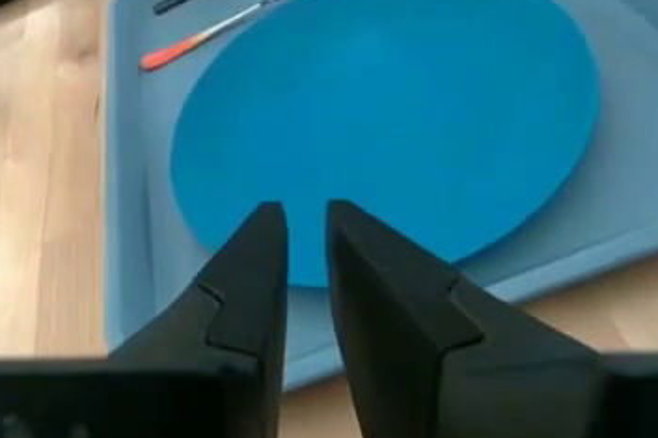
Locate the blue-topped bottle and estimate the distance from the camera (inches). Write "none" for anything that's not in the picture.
none

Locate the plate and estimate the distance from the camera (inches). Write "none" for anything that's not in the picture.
(388, 120), 14 inches

